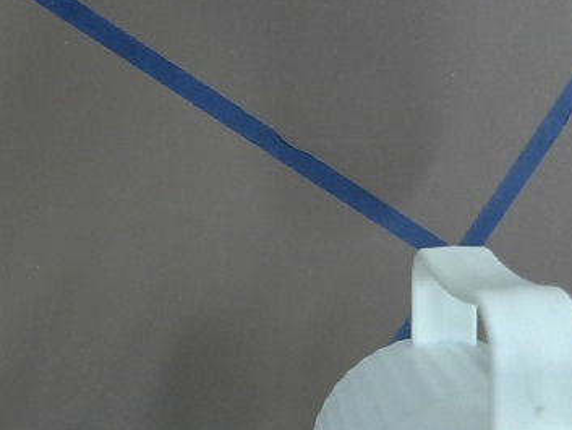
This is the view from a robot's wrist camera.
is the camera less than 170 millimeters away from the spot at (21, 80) no
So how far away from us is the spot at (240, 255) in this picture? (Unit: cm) 34.0 centimeters
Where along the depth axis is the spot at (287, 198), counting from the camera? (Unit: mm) 336 millimeters
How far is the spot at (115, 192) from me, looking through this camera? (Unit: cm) 33.2 centimeters
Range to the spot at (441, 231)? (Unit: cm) 34.3 centimeters
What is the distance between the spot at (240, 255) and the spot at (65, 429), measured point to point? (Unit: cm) 11.6 centimeters
